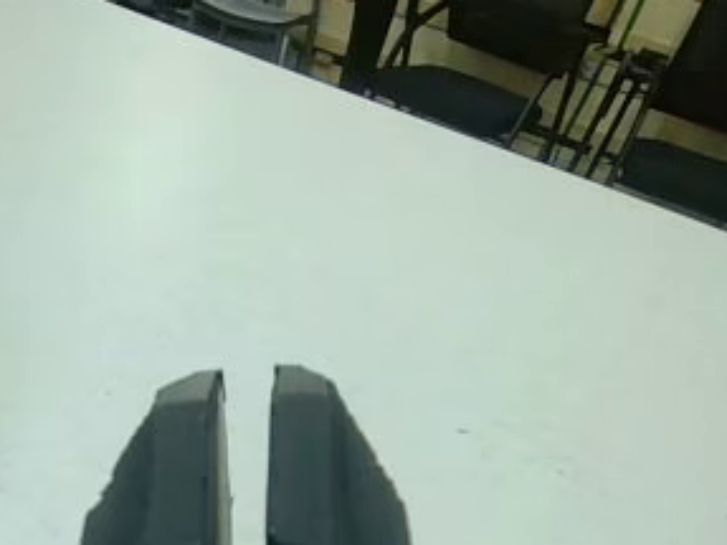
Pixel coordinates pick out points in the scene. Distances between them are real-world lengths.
From pixel (487, 214) to pixel (637, 26) it is 237 centimeters.
From pixel (637, 13) to pixel (181, 338) it is 264 centimeters.
From pixel (535, 358) to pixel (523, 89) it is 235 centimeters.
In this photo, of pixel (535, 358) and pixel (487, 214), the more distant one is pixel (487, 214).
The difference in camera distance, pixel (558, 297) minus pixel (181, 338), is 14 centimeters.
Measured from the camera, pixel (637, 26) is 264 centimeters away.
The distance from the camera to pixel (637, 13) is 264 centimeters.
From the viewpoint of this photo, pixel (523, 89) is 259 centimeters away.
